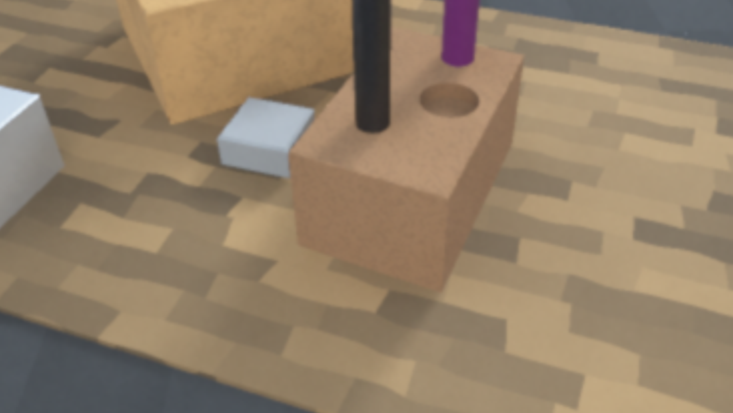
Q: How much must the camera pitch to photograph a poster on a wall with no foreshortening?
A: 44°
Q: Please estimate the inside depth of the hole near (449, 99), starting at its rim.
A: 0.007 m
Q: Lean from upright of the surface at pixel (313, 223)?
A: 0°
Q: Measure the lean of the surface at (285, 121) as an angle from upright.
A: 90°
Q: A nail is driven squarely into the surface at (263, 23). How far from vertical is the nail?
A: 90°
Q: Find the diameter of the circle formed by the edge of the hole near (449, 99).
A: 0.022 m
